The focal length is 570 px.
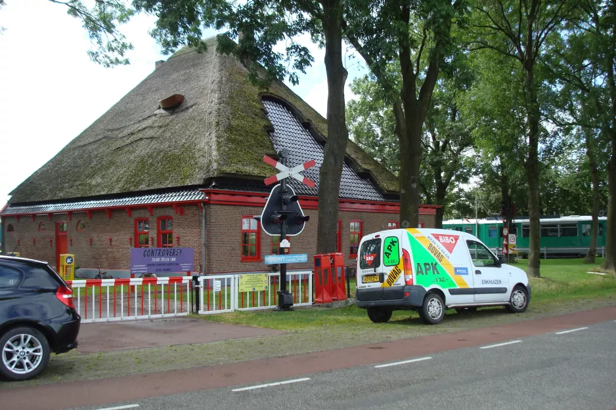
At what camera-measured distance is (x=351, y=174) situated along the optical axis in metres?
29.2

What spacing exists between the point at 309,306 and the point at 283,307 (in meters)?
1.10

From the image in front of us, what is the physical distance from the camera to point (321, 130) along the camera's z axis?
98.1 feet

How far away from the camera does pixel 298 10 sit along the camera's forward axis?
57.5 feet

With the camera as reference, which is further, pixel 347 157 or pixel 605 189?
pixel 605 189

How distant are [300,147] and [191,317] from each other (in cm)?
1540

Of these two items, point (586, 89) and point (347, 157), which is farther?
point (347, 157)

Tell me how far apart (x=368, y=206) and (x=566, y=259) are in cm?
2100

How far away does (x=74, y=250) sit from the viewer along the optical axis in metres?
27.8

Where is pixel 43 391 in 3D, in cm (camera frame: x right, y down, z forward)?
(-313, 221, 669)

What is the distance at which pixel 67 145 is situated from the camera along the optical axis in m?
34.2

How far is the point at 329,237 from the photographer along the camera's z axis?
15.9 m

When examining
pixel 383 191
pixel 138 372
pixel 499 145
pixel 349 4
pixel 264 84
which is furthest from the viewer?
pixel 383 191

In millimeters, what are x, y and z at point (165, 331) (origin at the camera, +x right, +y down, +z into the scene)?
(-2877, 2553, 11414)

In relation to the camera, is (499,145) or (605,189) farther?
(605,189)

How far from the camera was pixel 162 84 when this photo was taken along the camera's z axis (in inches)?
1283

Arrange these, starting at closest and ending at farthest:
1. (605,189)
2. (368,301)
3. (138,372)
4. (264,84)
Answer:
(138,372) → (368,301) → (264,84) → (605,189)

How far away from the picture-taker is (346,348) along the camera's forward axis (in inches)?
370

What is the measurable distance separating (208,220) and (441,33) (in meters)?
11.0

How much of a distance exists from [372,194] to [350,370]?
21.6 m

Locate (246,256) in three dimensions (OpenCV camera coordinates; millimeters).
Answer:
(-2516, 2099, 23219)

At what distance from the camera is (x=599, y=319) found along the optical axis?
41.2 ft

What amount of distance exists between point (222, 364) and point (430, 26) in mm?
10687
